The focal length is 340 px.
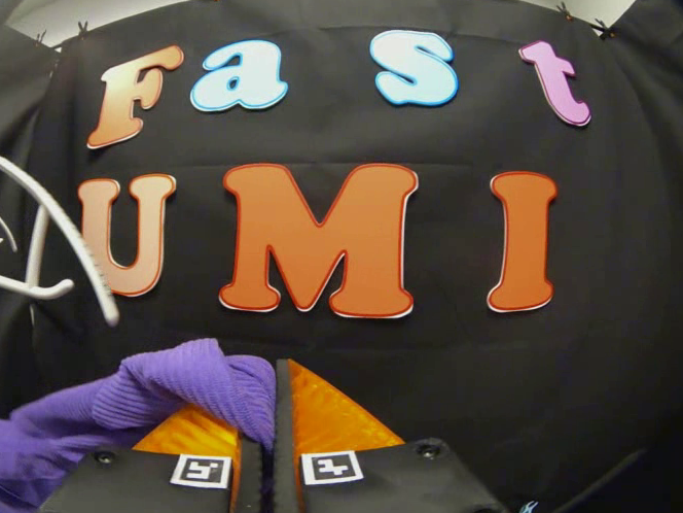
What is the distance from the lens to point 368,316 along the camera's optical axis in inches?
24.11

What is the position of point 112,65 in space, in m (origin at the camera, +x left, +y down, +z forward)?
(0.687, -0.682, 0.681)

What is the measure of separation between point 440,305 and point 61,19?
2317 millimetres

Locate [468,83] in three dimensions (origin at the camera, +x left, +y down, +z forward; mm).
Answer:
(-316, -418, 616)

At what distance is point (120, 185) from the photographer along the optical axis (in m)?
0.659

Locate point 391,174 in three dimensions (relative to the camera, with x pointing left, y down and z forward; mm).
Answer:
(-101, -173, 613)

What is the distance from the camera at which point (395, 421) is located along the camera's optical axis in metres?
0.611

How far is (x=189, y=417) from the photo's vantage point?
0.295 feet

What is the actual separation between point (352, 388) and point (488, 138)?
629mm

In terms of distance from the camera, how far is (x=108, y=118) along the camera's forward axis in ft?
2.191

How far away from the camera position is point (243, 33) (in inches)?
26.12

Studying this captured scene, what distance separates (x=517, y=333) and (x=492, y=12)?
0.941m

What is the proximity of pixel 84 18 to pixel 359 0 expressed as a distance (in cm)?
139.7

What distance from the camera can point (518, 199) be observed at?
0.598 meters

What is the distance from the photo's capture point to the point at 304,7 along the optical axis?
0.660m

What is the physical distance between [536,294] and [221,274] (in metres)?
0.653

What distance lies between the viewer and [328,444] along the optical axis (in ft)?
0.274

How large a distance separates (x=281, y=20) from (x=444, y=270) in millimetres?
809
